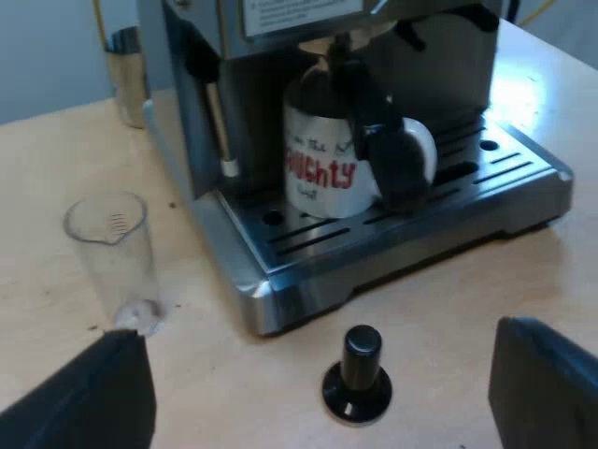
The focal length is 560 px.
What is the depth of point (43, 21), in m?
0.694
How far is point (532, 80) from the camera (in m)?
0.726
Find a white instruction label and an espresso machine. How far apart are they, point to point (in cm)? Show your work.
White instruction label: pixel (266, 16), depth ≈ 28.8 cm
Espresso machine: pixel (227, 109), depth ≈ 43.4 cm
Difference in the image plane ≈ 4.3 cm
Depth difference = 43.4 − 28.8 = 14.6 cm
Straight-line distance = √(difference in the image plane² + depth difference²) = √(4.3² + 14.6²) = 15.2 cm
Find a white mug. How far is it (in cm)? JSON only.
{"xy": [331, 184], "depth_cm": 42.8}
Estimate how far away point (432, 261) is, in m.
0.499
